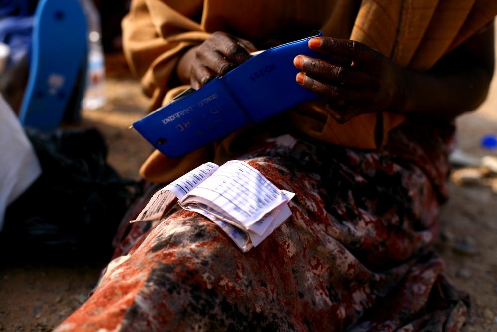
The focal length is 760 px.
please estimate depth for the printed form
~78.2 cm.
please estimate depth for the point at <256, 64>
~86.5 cm.
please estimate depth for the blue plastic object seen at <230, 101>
~89.8 cm.
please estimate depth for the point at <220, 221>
~77.5 cm.
